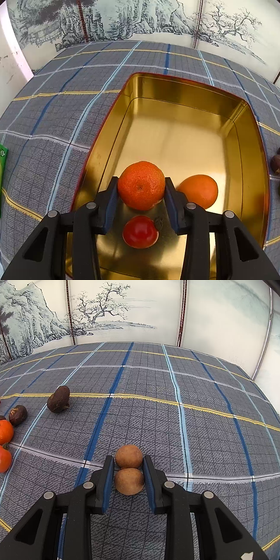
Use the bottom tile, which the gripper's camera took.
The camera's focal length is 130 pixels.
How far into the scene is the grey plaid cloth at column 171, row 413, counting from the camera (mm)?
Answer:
174 mm
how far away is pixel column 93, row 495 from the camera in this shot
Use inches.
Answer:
2.6 in
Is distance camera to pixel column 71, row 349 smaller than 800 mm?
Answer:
yes
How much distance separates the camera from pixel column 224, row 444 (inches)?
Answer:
5.7 in
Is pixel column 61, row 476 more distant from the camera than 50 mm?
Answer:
yes
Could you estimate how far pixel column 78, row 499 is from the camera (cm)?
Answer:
5.8 cm
